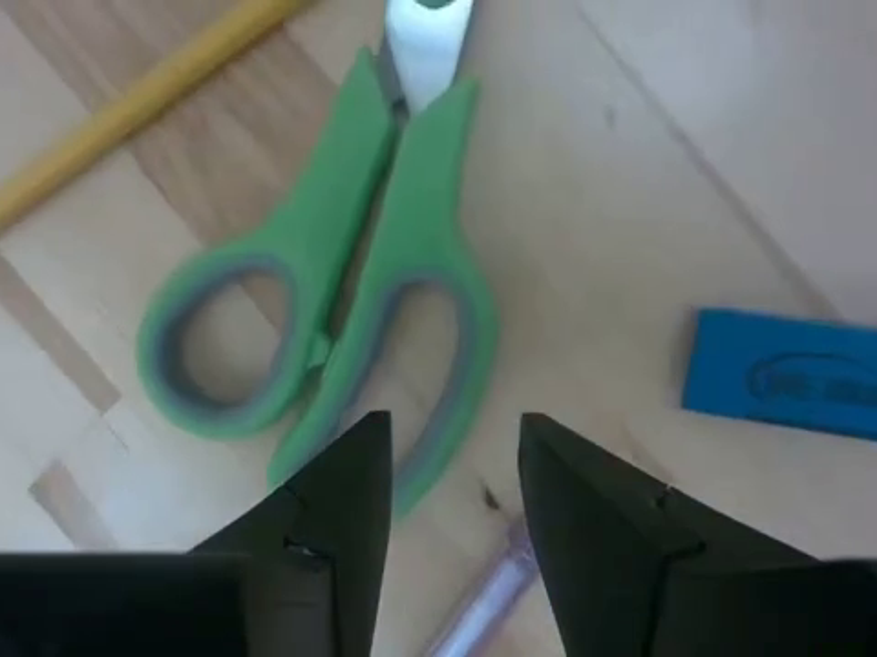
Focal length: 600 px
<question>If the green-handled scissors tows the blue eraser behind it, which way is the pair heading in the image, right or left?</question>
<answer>left</answer>
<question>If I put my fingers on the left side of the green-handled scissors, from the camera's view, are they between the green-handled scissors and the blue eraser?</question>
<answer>no</answer>
